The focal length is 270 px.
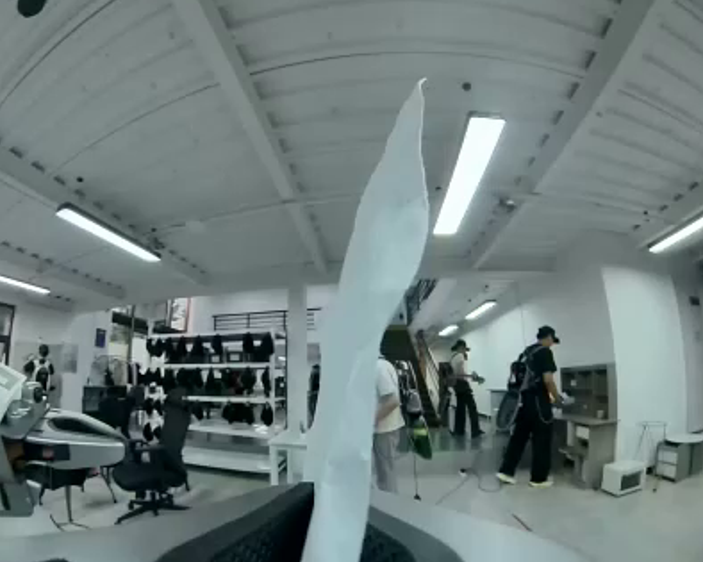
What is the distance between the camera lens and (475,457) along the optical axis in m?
2.930

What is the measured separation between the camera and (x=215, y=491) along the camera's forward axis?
2.051 metres

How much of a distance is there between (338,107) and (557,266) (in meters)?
3.411

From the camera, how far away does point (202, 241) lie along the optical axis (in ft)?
10.028

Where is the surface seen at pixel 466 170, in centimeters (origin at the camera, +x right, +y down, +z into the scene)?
(71.0, -70.5, 164.9)

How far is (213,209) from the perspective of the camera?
8.225ft

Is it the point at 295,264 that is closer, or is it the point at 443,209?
the point at 443,209

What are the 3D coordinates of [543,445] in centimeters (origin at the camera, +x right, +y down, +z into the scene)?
(209.9, 159.3, 220.5)

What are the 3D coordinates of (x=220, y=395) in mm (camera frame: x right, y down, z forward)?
(-1606, 1345, 2834)

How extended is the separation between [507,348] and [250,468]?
463.2cm

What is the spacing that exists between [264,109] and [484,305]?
4503 millimetres

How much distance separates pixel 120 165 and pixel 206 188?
2.447 ft

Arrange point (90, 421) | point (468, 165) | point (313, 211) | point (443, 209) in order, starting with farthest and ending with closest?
point (313, 211) → point (443, 209) → point (468, 165) → point (90, 421)

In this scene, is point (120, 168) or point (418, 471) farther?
point (418, 471)

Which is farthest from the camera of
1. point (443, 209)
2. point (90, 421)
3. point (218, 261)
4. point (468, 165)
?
point (218, 261)

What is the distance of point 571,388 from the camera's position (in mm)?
2699

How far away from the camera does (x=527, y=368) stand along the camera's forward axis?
253.9 centimetres

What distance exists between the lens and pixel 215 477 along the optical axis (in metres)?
2.388

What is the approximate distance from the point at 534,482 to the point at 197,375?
4.201 metres

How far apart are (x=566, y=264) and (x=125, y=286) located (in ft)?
22.078

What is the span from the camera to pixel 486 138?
1403 millimetres

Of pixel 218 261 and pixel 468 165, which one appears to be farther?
pixel 218 261

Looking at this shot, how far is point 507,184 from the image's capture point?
229.6 cm
